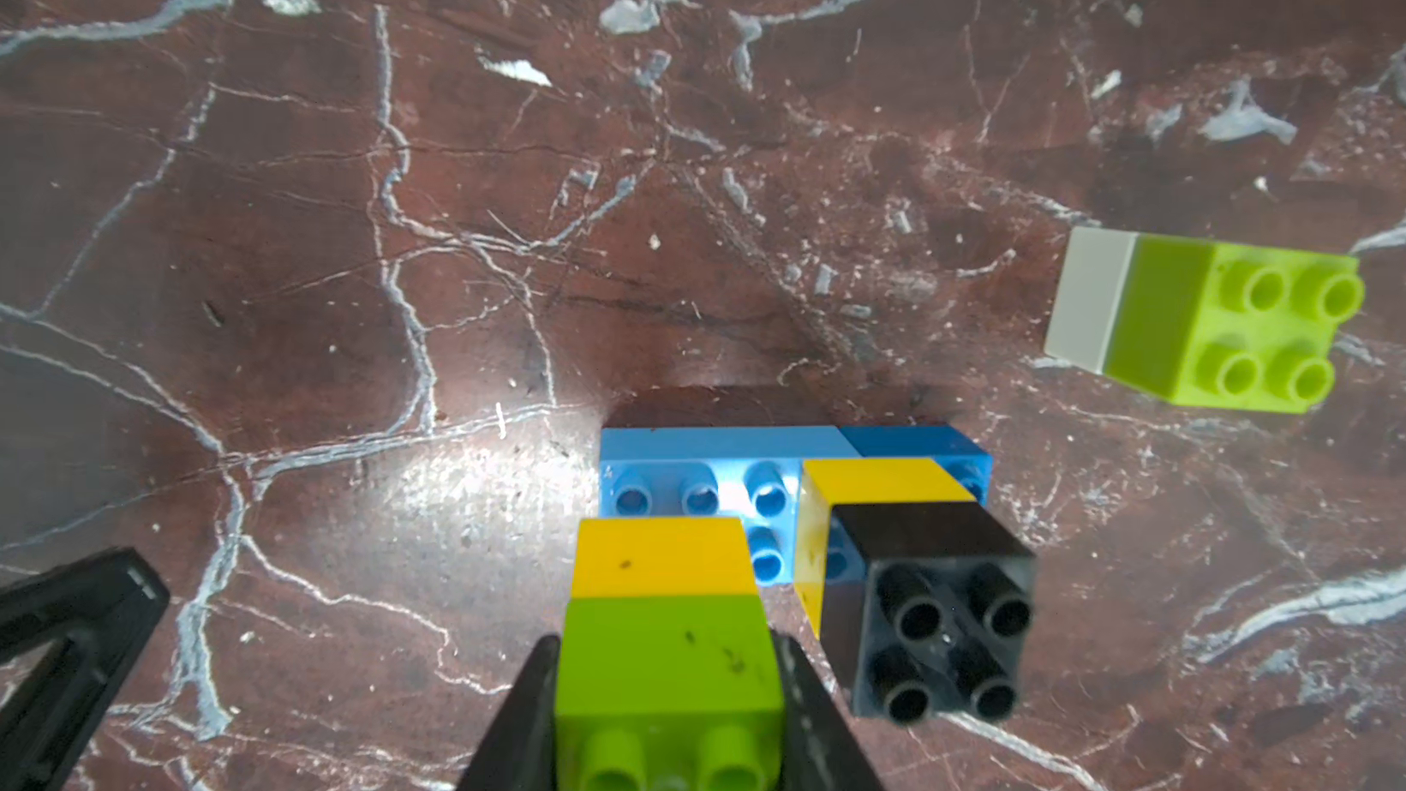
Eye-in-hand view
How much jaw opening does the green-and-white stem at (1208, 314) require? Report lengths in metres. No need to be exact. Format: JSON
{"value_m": 0.03}
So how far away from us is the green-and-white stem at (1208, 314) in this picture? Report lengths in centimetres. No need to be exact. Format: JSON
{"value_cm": 12}
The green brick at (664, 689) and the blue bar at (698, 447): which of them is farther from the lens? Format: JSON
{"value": "blue bar"}
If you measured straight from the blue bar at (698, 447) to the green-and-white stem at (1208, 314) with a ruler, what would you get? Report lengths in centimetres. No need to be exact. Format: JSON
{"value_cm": 11}
